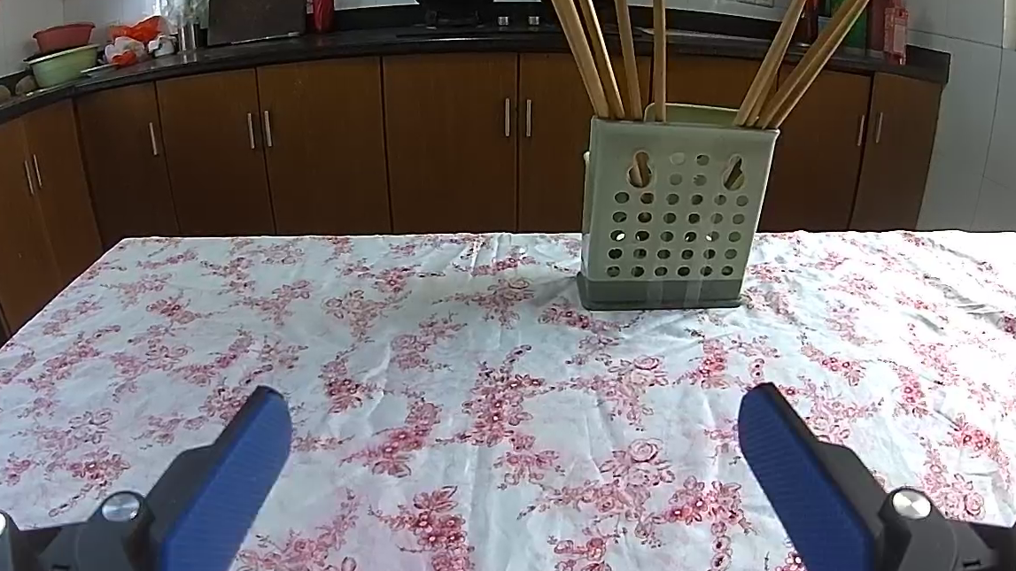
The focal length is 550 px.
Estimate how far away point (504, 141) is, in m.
1.532
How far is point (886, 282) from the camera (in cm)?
44.2
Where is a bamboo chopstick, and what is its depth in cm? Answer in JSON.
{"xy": [768, 70], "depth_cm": 32.0}
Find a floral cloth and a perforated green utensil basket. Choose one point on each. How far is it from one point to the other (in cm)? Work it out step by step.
Floral cloth: pixel (517, 565), depth: about 20.5 cm
Perforated green utensil basket: pixel (670, 237), depth: about 38.5 cm
Gap in the image plane: about 18.0 cm
Depth gap = 38.5 - 20.5 = 18.0 cm
Total distance = sqrt(gap in the image plane^2 + depth gap^2) = sqrt(18.0^2 + 18.0^2) = 25.5 cm
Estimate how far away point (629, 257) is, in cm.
39.0
